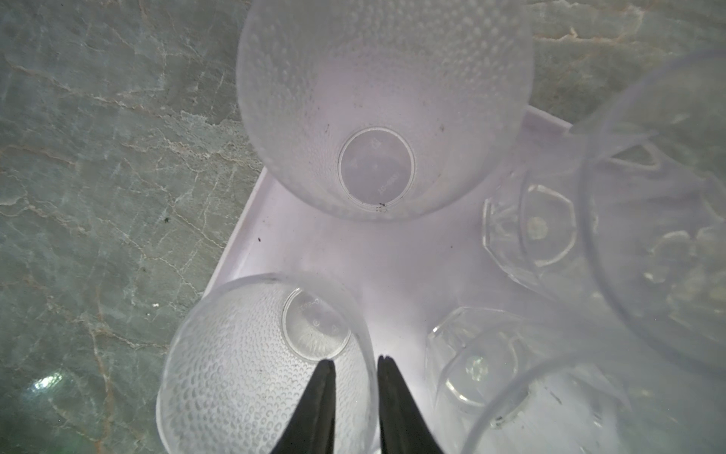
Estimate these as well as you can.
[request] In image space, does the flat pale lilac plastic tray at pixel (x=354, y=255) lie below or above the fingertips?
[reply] Above.
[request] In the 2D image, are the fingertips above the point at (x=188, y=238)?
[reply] No.
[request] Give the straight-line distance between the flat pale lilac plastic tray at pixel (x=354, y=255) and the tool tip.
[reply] About 0.075 m.
